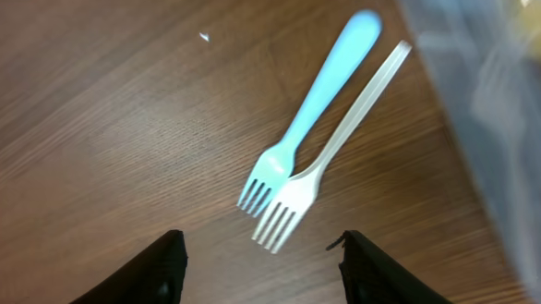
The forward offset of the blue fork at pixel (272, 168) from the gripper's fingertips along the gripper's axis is 121mm.
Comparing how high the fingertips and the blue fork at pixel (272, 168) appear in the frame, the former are lower.
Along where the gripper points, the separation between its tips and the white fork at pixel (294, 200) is 112mm.
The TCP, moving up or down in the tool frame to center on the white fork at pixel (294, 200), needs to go 70mm down.
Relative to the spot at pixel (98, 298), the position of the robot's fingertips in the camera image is higher.
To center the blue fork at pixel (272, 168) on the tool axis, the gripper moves 7mm to the right and 47mm down.
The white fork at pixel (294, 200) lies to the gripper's right.
